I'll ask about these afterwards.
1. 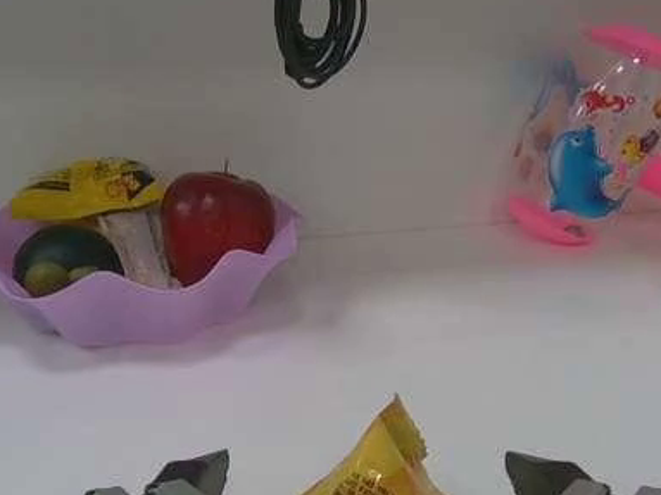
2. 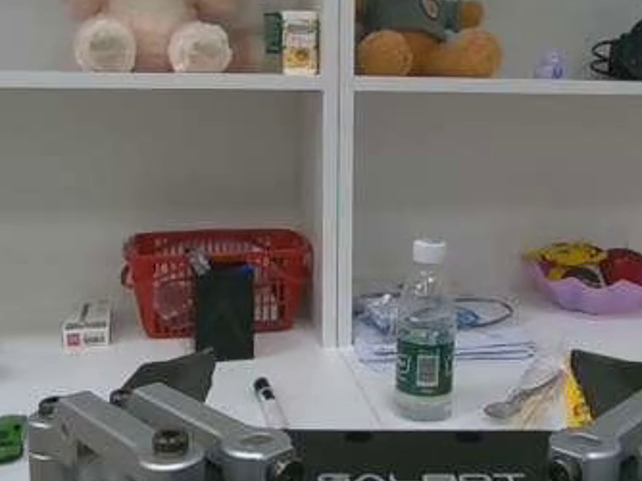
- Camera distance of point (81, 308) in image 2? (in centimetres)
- Point (81, 308) in image 2 sits about 106.8 cm away.
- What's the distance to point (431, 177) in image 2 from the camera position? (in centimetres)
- Approximately 120.4 cm.
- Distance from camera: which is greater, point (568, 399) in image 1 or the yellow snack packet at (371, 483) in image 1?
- My answer is point (568, 399) in image 1.
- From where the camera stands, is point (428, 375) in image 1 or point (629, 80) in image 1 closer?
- The closer one is point (428, 375) in image 1.
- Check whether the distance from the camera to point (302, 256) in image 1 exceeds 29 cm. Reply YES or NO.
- YES
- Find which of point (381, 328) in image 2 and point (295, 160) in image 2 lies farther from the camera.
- That's point (295, 160) in image 2.
